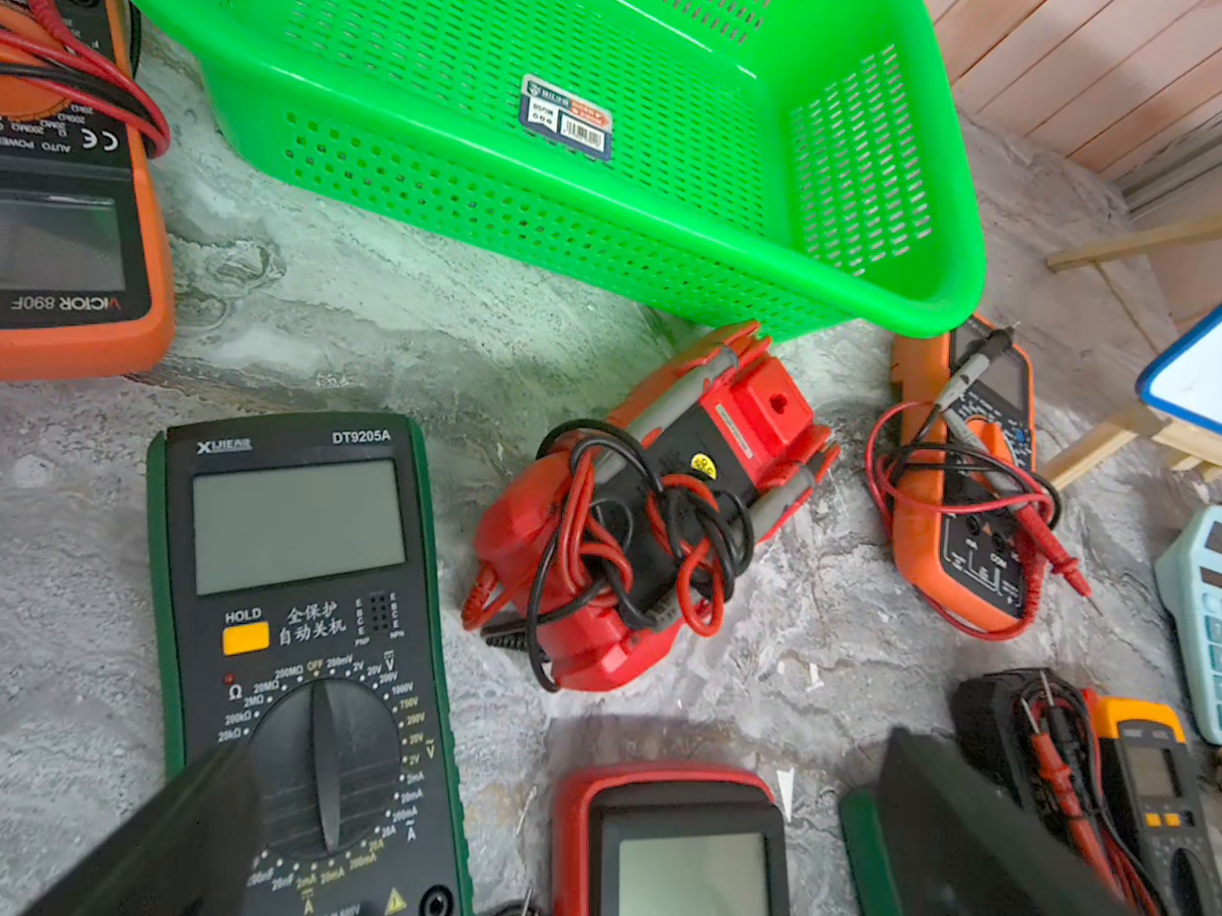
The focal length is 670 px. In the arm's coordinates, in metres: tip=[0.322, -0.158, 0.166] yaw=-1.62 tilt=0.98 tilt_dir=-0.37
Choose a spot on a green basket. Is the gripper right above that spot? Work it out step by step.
Green basket: at (920, 40)
Where the gripper would land: (386, 743)
Offset right in the image ≈ 0.241 m
Offset up in the image ≈ 0.325 m
Image right, in the arm's axes = (cos(yaw), sin(yaw)) = (cos(-1.62), sin(-1.62)) = (-0.049, -0.999)
Image up, in the arm's axes = (-sin(yaw), cos(yaw)) = (0.999, -0.049)
Move = offset right × image right + offset up × image up = 0.241 × (-0.049, -0.999) + 0.325 × (0.999, -0.049) = (0.313, -0.257) m
Goal = tip + move = (0.322, -0.158) + (0.313, -0.257) = (0.635, -0.415) m
Length of the move = √(0.313² + (-0.257)²) = 0.405 m
Lined up (within 0.02 m)? 0.405 ≥ 0.02, so no
